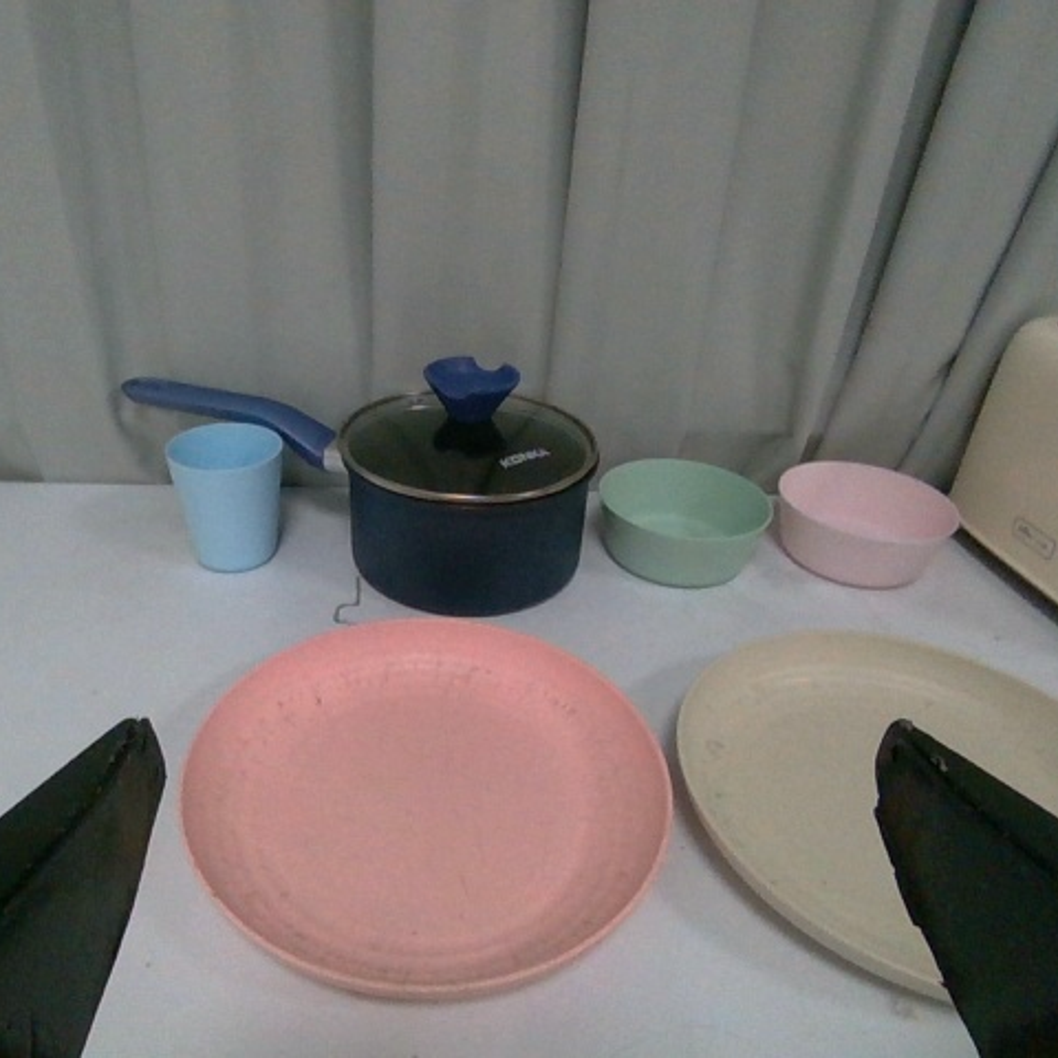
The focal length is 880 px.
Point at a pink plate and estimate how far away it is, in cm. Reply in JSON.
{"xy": [428, 805], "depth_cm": 43.2}
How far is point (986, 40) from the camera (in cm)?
51.8
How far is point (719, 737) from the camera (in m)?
0.446
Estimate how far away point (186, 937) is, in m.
0.368
